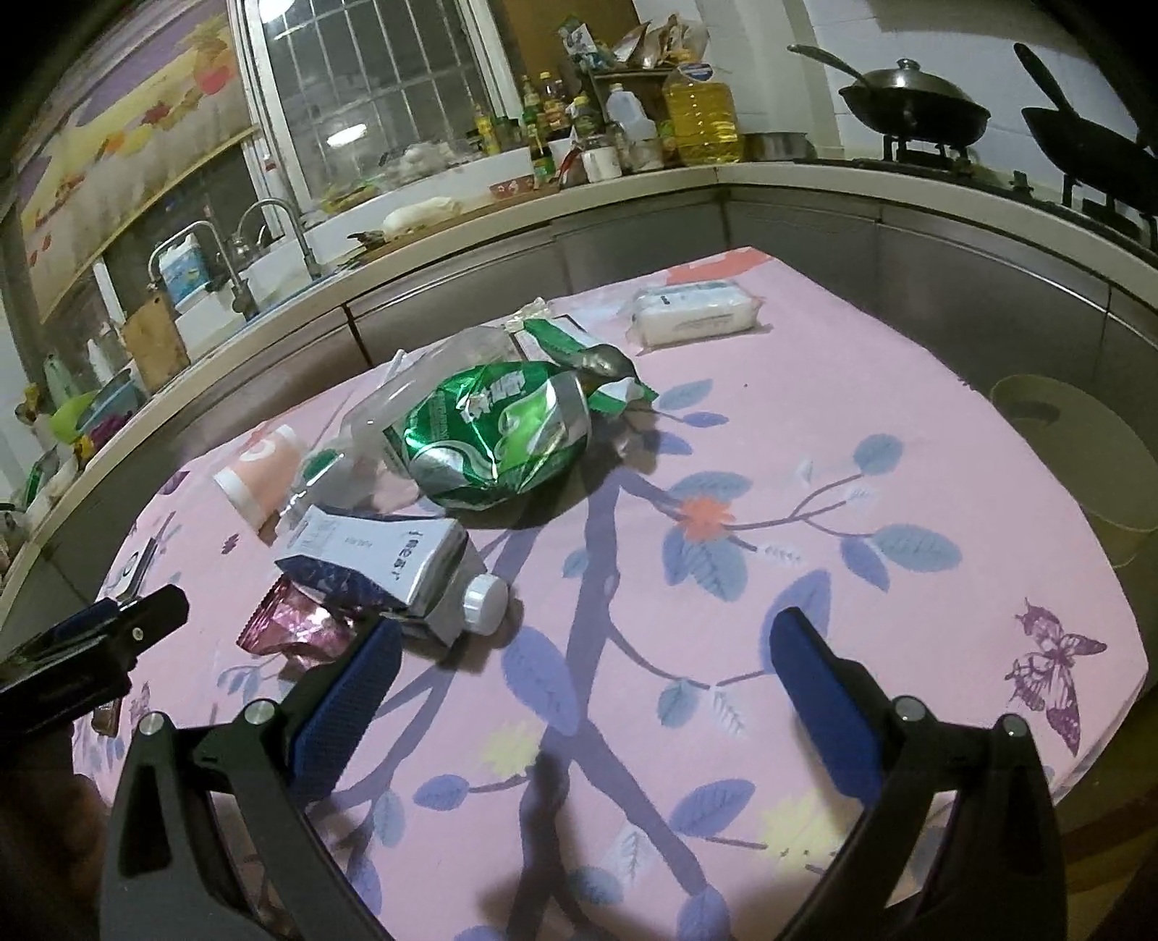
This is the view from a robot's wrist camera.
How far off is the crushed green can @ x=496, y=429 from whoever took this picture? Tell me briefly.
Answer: From the lens, the crushed green can @ x=496, y=429 is about 9.3 inches away.
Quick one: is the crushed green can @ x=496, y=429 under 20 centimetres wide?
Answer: Yes.
